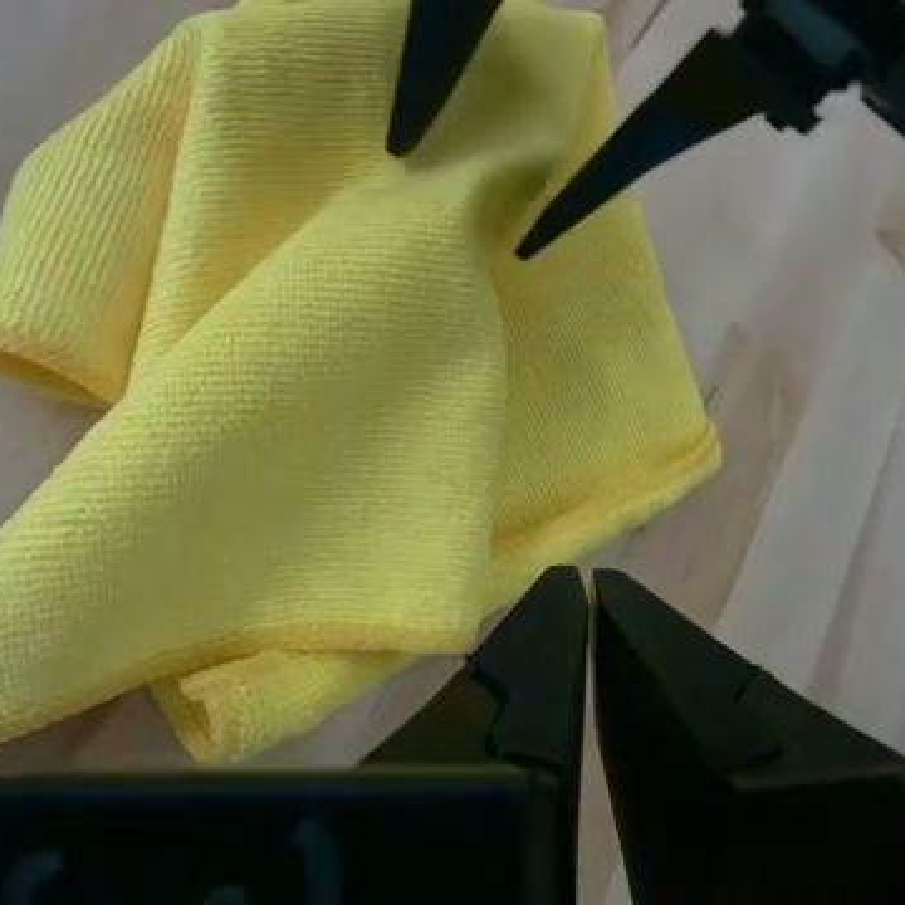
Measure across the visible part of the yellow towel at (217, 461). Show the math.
Actual size: about 12.6 cm
Endpoints: (114, 89), (294, 733)
Size in pixels = sqrt((294 - 114)^2 + (733 - 89)^2) = 669 px
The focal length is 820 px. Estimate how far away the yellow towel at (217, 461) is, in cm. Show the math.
Depth = focal length * actual size / size in pixels = 820 * 12.6 / 669 = 15.4 cm
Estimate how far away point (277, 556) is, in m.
0.151
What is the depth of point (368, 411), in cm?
15.6
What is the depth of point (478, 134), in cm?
18.0
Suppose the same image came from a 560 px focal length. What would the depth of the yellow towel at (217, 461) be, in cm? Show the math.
Depth = focal length * actual size / size in pixels = 560 * 12.6 / 669 = 10.5 cm
